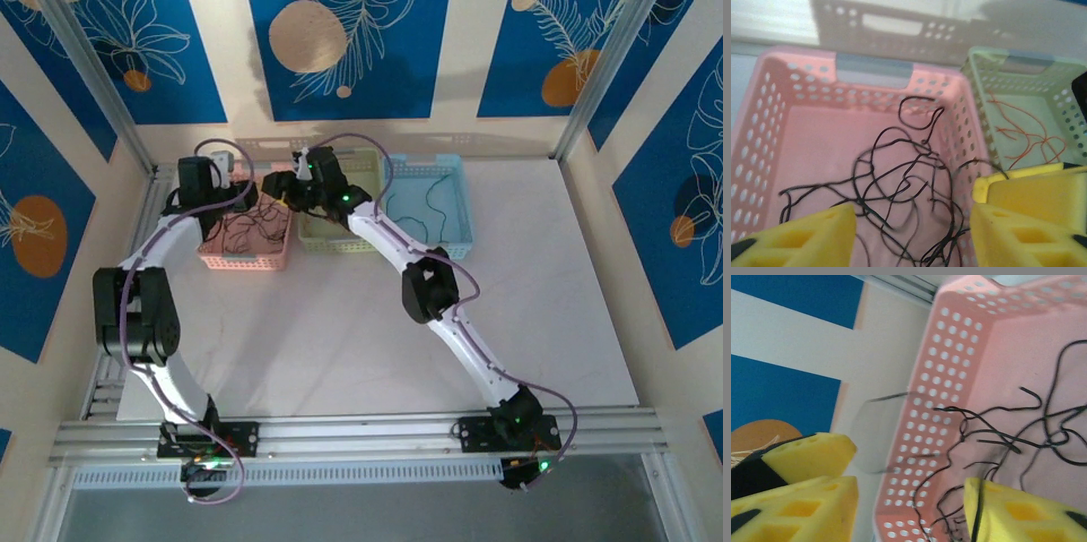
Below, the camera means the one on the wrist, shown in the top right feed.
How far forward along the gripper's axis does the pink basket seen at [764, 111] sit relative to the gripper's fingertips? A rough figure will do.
The pink basket seen at [764, 111] is 0.11 meters ahead.

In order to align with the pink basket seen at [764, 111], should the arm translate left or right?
Hmm, left.

